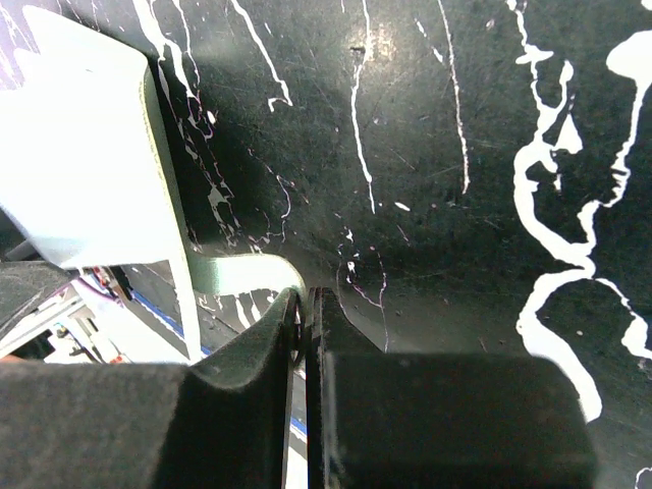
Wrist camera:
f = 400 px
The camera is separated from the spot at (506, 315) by 105 millimetres.
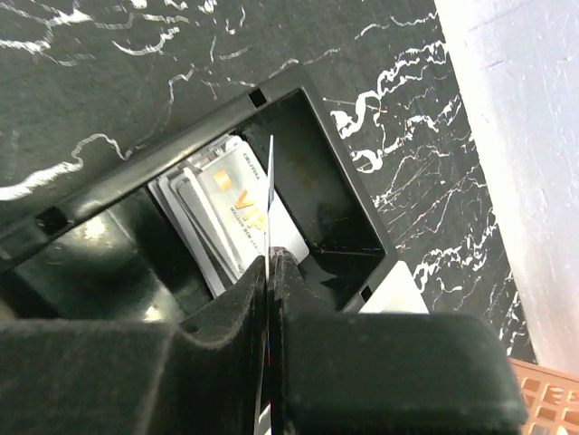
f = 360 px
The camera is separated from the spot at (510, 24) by 365 millimetres.
